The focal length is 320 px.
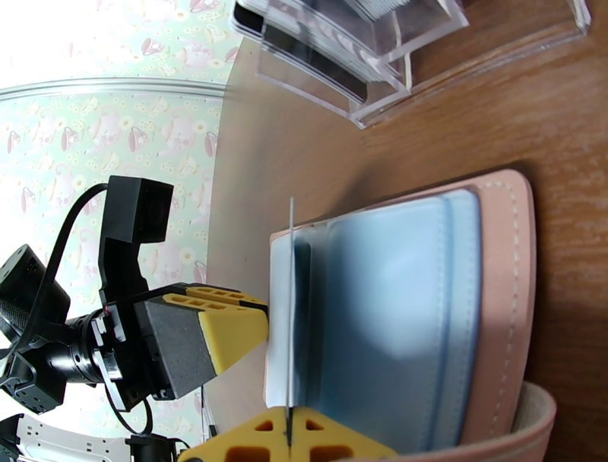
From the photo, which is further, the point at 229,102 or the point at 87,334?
the point at 229,102

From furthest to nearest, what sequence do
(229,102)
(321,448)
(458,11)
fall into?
(229,102), (321,448), (458,11)

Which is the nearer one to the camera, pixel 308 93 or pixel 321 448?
pixel 321 448

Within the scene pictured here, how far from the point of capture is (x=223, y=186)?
48.5 cm

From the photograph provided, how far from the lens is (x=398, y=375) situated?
0.080 meters

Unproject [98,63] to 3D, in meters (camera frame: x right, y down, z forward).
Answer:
(-0.481, -0.452, 0.539)

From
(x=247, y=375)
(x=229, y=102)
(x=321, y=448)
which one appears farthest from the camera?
(x=229, y=102)

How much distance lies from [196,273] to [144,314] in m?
0.584

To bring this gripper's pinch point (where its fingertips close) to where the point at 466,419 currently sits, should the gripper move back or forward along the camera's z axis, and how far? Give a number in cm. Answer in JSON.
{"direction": "back", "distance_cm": 3.3}

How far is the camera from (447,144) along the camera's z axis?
73 mm

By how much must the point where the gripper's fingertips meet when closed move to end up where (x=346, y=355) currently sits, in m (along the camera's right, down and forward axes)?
(0.014, -0.013, 0.015)

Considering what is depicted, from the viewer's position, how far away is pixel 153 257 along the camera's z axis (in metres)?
0.693

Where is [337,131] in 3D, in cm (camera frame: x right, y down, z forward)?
(1.7, -5.2, 13.2)

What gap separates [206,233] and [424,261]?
706 mm

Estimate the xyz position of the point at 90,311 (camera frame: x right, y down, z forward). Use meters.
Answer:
(-0.497, 0.142, 0.634)

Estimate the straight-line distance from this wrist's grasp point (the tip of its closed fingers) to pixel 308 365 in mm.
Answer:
42

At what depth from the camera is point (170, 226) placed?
708 millimetres

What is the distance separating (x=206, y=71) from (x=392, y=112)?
72.3 centimetres

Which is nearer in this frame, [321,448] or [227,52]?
[321,448]

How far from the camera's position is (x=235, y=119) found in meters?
0.431

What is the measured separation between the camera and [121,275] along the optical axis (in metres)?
0.191

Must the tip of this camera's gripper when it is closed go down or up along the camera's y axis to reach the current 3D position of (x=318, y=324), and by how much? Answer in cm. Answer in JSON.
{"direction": "up", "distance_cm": 2.0}

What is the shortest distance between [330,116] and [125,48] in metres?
0.675

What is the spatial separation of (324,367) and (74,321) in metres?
0.190

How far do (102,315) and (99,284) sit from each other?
0.606 metres

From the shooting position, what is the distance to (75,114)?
604 millimetres

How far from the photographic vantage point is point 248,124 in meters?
0.334
